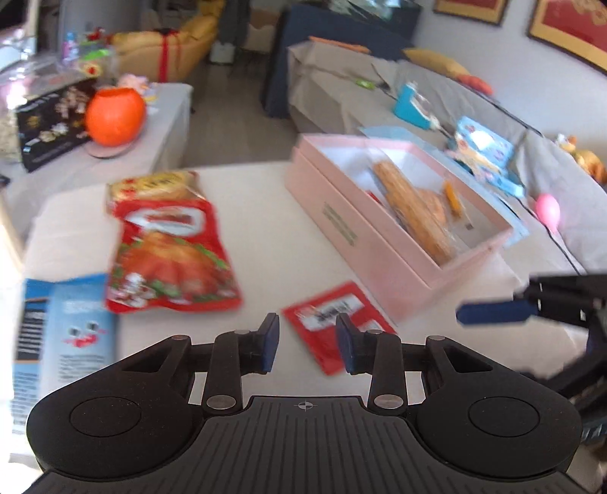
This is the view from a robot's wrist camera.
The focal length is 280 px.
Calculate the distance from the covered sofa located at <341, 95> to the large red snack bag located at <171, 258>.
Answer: 126.4 cm
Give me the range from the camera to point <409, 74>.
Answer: 146.2 cm
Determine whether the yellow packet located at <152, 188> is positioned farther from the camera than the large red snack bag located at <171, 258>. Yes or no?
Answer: yes
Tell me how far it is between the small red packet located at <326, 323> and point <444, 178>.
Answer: 27.3 cm
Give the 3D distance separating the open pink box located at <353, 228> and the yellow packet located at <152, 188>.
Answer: 18.7 cm
